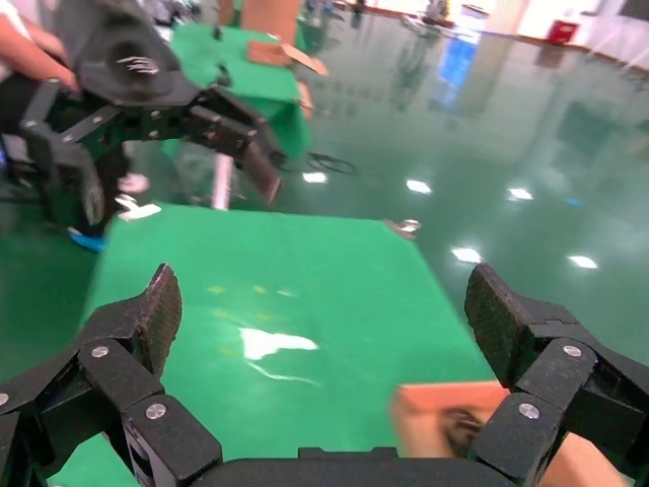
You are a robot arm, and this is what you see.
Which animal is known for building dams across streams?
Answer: The beaver
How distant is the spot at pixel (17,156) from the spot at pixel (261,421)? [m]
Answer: about 1.701 m
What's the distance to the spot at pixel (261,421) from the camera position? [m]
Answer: about 0.534 m
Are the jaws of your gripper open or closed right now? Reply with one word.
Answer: Open
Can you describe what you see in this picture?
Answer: My open black gripper is over a green table with an open cardboard box at its near edge, while another black robot arm, a partly visible person and a second green table are behind it.
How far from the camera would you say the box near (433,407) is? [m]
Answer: about 0.601 m
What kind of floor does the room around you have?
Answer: It is a shiny, dark green floor that reflects the lights.
